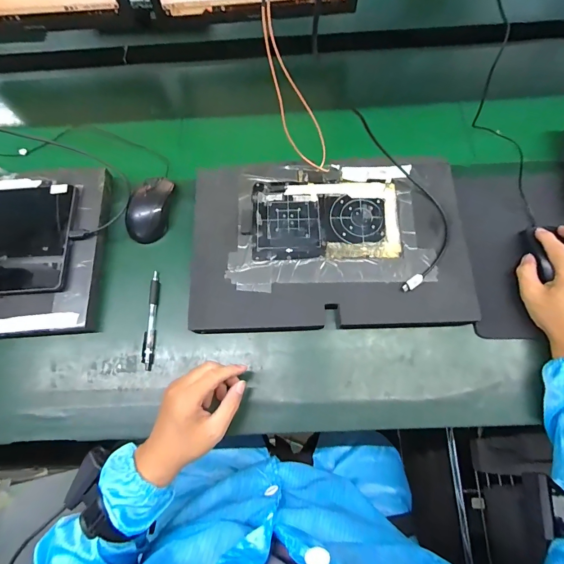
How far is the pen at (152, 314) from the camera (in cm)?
48.6
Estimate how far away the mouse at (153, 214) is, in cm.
53.2
